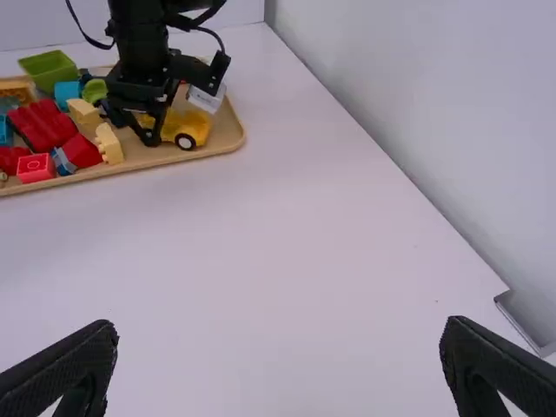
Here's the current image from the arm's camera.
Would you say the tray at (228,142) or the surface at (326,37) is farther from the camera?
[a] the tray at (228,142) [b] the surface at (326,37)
[b] the surface at (326,37)
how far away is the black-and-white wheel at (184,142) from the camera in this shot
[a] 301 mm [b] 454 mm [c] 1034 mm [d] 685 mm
[b] 454 mm
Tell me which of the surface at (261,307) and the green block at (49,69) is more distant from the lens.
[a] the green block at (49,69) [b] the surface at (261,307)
[a] the green block at (49,69)
